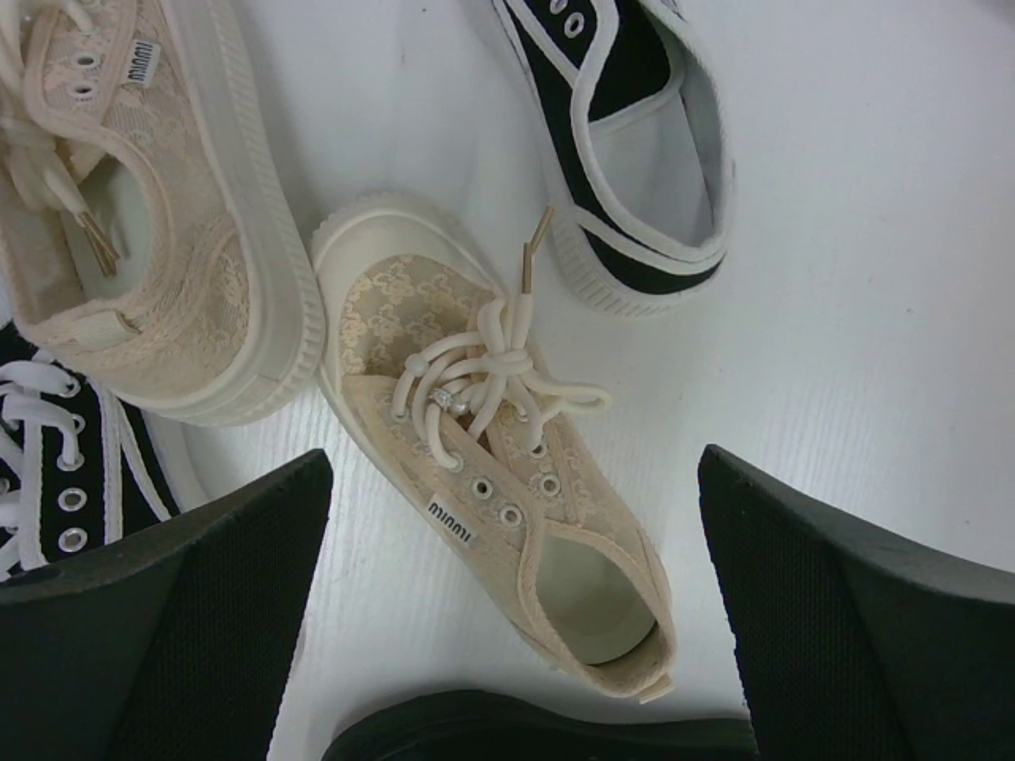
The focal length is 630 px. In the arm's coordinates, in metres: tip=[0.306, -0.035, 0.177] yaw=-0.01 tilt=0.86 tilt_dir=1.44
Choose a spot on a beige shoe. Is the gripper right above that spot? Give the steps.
Beige shoe: pixel (435, 379)
Where the gripper would land: (478, 423)
Error right in the picture ≈ -0.017 m
Error up in the picture ≈ 0.017 m
Picture right, in the arm's axes = (cos(yaw), sin(yaw)) = (cos(-0.01), sin(-0.01)) = (1.000, -0.010)
Picture up, in the arm's axes = (-sin(yaw), cos(yaw)) = (0.010, 1.000)
Move = error right * picture right + error up * picture up = -0.017 * (1.000, -0.010) + 0.017 * (0.010, 1.000) = (-0.017, 0.017) m
Target = tip + move = (0.306, -0.035) + (-0.017, 0.017) = (0.289, -0.018) m
Distance to move = sqrt((-0.017)^2 + 0.017^2) = 0.024 m
Lined up (within 0.02 m)? 0.024 >= 0.02, so no
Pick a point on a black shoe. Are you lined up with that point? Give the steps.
Black shoe: pixel (478, 725)
Where the gripper would land: (478, 423)
Error right in the picture ≈ 0.002 m
Error up in the picture ≈ -0.153 m
Picture right, in the arm's axes = (cos(yaw), sin(yaw)) = (cos(-0.01), sin(-0.01)) = (1.000, -0.010)
Picture up, in the arm's axes = (-sin(yaw), cos(yaw)) = (0.010, 1.000)
Move = error right * picture right + error up * picture up = 0.002 * (1.000, -0.010) + (-0.153) * (0.010, 1.000) = (0.000, -0.153) m
Target = tip + move = (0.306, -0.035) + (0.000, -0.153) = (0.306, -0.188) m
Distance to move = sqrt(0.000^2 + (-0.153)^2) = 0.153 m
Lined up (within 0.02 m)? 0.153 >= 0.02, so no
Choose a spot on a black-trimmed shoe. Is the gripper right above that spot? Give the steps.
Black-trimmed shoe: pixel (628, 111)
Where the gripper would land: (478, 423)
Error right in the picture ≈ 0.070 m
Error up in the picture ≈ 0.136 m
Picture right, in the arm's axes = (cos(yaw), sin(yaw)) = (cos(-0.01), sin(-0.01)) = (1.000, -0.010)
Picture up, in the arm's axes = (-sin(yaw), cos(yaw)) = (0.010, 1.000)
Move = error right * picture right + error up * picture up = 0.070 * (1.000, -0.010) + 0.136 * (0.010, 1.000) = (0.071, 0.135) m
Target = tip + move = (0.306, -0.035) + (0.071, 0.135) = (0.377, 0.100) m
Distance to move = sqrt(0.071^2 + 0.135^2) = 0.153 m
Lined up (within 0.02 m)? 0.153 >= 0.02, so no
